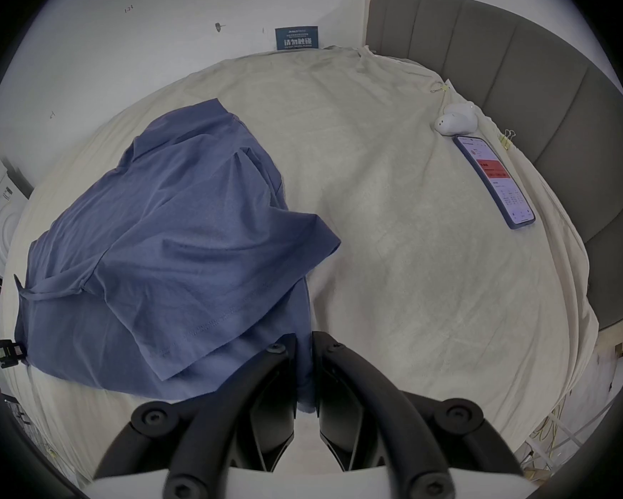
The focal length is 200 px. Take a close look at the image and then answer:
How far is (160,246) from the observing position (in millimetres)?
137

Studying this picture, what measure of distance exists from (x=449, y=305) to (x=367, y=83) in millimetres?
409

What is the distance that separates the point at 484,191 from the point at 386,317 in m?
0.21

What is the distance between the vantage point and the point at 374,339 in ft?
0.44

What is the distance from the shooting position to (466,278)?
148 millimetres

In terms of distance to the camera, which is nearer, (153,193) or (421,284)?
(421,284)

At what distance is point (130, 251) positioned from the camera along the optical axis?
0.14m

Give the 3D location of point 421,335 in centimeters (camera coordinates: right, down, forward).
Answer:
(8.5, 6.6, 13.2)

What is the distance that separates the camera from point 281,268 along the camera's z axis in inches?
5.53

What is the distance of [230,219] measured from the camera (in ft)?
0.46

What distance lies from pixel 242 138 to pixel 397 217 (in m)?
0.19

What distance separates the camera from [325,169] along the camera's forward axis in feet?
0.64

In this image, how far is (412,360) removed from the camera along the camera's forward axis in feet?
0.41

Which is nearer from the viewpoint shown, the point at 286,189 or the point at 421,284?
the point at 421,284

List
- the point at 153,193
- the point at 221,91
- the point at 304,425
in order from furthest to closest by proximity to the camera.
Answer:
1. the point at 221,91
2. the point at 153,193
3. the point at 304,425

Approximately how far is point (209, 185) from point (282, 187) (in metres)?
0.07

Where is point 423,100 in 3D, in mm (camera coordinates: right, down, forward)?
(214, -280, 278)

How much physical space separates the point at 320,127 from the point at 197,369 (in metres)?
0.29

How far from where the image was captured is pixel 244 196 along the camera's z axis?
144 millimetres

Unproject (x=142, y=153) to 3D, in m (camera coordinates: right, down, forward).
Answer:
(-0.231, -0.131, 0.194)

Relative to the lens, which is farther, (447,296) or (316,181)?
(316,181)

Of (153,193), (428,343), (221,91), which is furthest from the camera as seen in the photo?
(221,91)

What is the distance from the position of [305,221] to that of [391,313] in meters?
0.09
